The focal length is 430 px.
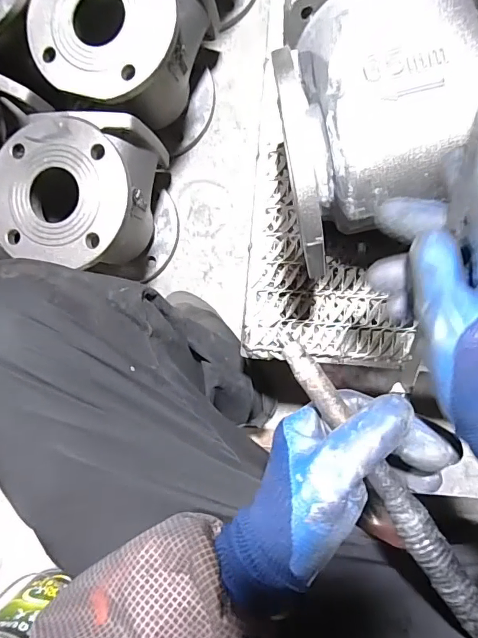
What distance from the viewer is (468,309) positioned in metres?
0.22

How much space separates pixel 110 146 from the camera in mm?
506

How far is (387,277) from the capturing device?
26.8 cm

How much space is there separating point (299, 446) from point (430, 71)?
26.7cm

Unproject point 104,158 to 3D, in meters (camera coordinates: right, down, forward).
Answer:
(-0.156, -0.185, 0.505)

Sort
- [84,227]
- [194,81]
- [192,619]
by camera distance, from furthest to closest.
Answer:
[194,81], [84,227], [192,619]

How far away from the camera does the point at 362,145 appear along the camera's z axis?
0.31 m

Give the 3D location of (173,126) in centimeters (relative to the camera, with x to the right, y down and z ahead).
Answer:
(-10.3, -30.2, 68.7)

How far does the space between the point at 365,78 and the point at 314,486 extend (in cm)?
27.6

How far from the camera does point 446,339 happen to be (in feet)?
0.71

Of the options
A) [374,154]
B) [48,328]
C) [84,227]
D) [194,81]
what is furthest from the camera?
[194,81]

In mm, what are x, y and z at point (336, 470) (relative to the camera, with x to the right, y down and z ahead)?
(52, 82, 228)

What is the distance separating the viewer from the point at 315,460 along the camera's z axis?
0.23 m

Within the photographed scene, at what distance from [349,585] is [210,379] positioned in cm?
23.5

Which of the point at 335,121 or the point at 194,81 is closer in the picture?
the point at 335,121

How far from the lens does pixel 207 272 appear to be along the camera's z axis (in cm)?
68.4

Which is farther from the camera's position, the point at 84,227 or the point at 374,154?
the point at 84,227

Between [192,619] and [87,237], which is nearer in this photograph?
[192,619]

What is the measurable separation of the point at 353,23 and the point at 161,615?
404 mm

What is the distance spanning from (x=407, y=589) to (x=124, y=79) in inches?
22.26

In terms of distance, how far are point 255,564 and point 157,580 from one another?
0.06m

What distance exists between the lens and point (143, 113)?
593 millimetres

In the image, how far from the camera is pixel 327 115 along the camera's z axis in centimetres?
31.5
